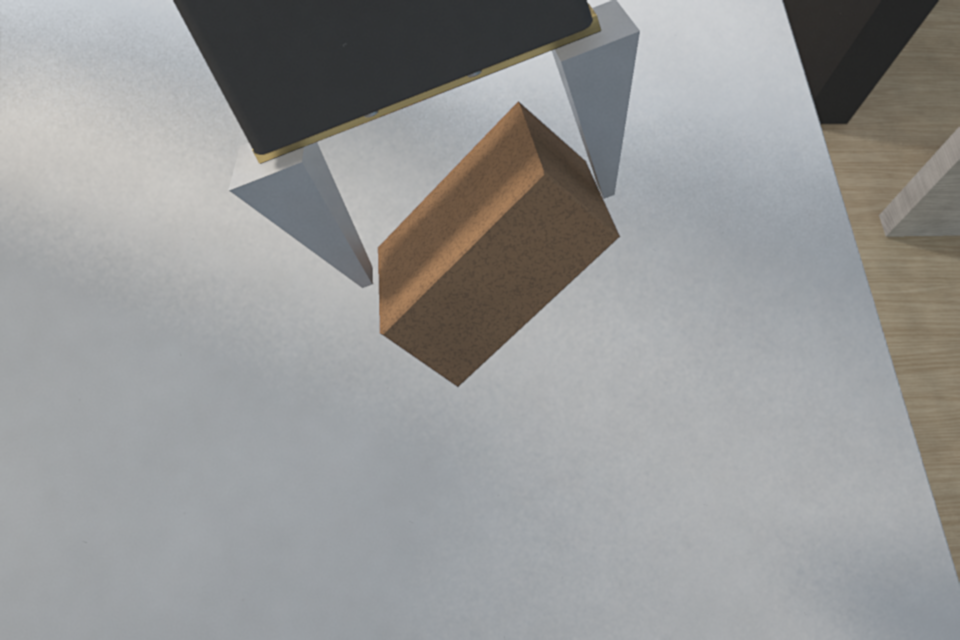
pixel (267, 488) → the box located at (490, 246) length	225 millimetres.
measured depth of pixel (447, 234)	339 millimetres.
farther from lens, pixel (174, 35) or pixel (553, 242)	Pixel (174, 35).
